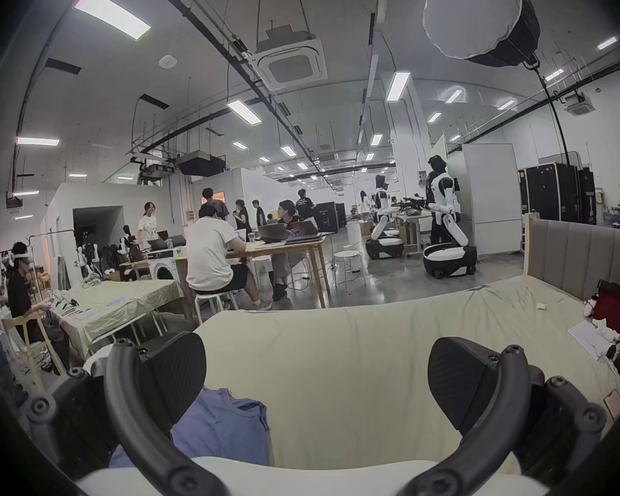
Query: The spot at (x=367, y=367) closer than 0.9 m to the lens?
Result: yes
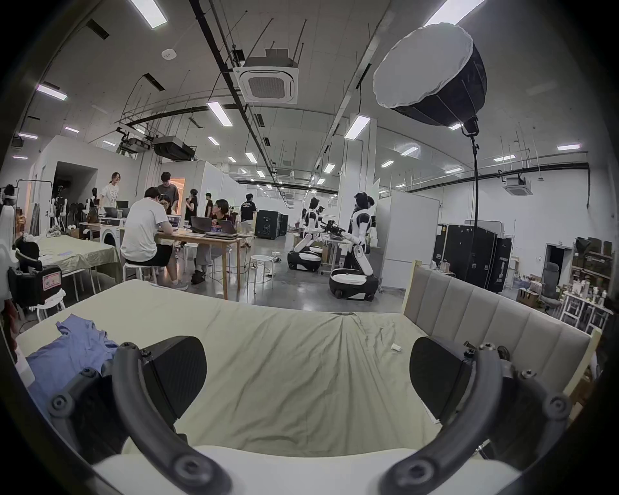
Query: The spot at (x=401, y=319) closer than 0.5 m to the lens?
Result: no
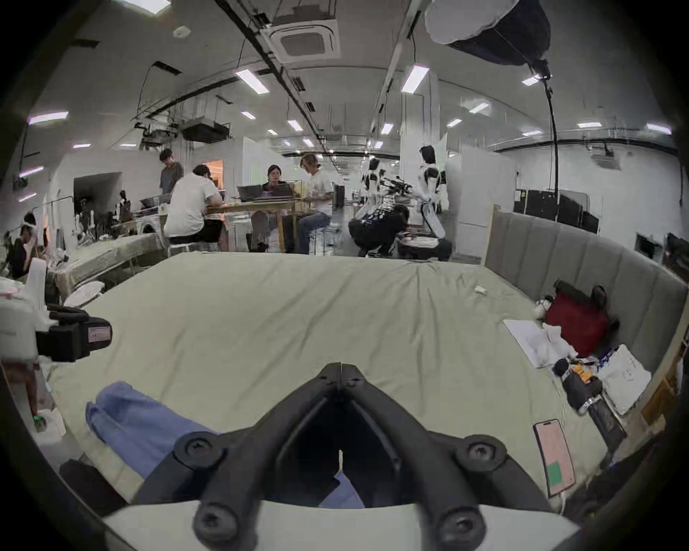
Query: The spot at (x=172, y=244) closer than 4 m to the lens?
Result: yes
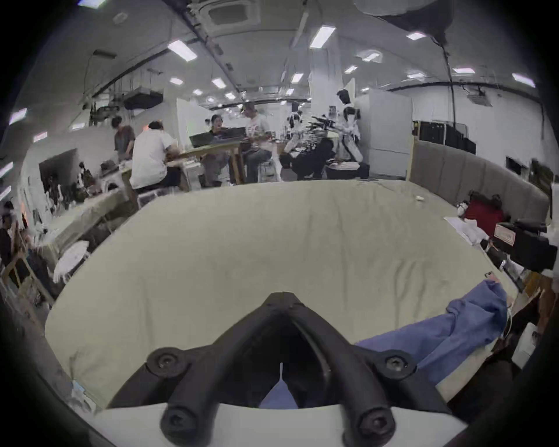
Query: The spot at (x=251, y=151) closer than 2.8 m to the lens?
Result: yes
